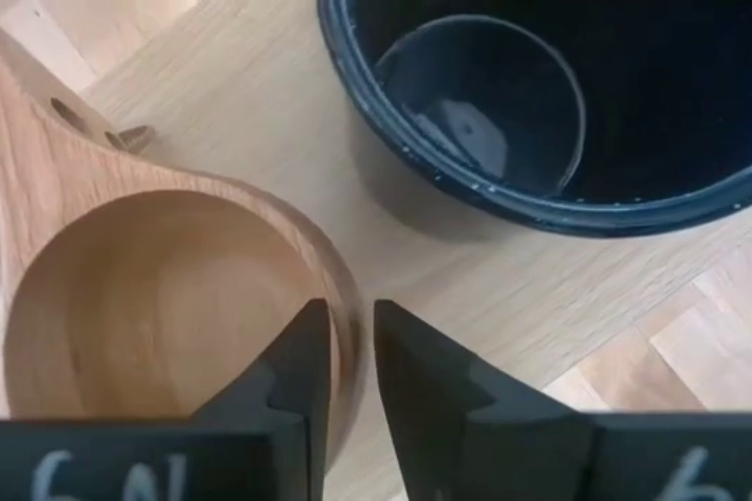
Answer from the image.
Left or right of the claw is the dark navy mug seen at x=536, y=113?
Right, judging by the image.
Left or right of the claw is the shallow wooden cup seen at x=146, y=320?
Left, judging by the image.
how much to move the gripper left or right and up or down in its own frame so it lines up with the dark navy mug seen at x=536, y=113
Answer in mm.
It's 76 millimeters right and 44 millimeters up.
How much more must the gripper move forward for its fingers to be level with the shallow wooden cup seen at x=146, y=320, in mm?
25 millimeters ahead.
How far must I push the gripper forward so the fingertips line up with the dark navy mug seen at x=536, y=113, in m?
0.084 meters or so.
